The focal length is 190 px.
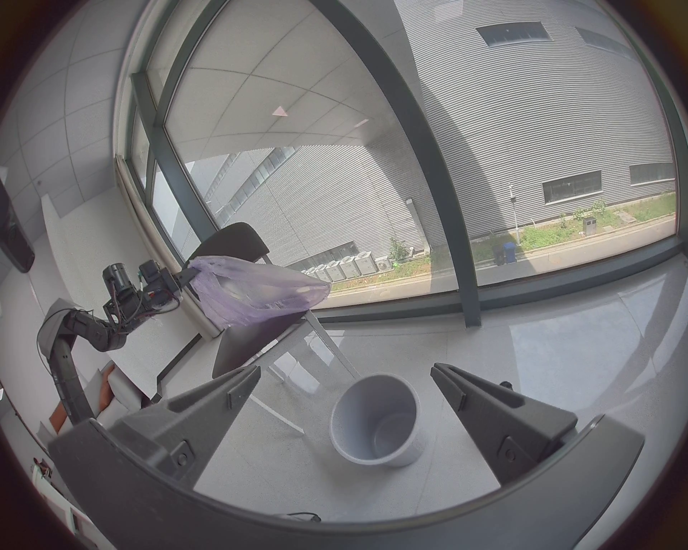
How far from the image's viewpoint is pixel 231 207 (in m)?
1.07

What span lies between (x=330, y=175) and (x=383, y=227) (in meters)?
0.31

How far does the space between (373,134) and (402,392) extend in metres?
0.80

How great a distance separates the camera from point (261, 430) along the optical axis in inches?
26.42

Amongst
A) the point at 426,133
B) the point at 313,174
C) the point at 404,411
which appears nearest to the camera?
the point at 426,133

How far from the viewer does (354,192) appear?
0.71m

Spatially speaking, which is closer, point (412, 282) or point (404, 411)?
point (404, 411)

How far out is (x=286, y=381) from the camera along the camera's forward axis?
0.91m

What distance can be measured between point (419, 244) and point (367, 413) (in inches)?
25.20

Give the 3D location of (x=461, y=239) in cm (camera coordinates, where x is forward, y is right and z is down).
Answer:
(49.2, 35.0, -10.8)

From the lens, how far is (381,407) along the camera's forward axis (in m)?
0.50

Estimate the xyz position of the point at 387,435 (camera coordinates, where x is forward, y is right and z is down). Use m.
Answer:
(0.466, 0.137, 0.507)

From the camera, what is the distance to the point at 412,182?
595 millimetres

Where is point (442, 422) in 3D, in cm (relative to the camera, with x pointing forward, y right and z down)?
(42.6, 29.8, 44.2)

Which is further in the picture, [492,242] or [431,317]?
[431,317]

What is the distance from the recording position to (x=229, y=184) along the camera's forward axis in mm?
956

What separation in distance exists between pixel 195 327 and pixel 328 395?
2286 mm

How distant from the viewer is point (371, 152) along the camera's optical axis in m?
0.59

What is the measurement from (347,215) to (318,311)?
0.74 m

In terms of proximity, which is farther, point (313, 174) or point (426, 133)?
point (313, 174)

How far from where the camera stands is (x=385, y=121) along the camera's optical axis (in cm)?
50.6

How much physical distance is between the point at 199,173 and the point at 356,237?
4.067 feet

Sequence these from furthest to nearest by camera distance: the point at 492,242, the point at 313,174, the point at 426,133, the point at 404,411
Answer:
the point at 313,174 > the point at 492,242 > the point at 404,411 > the point at 426,133
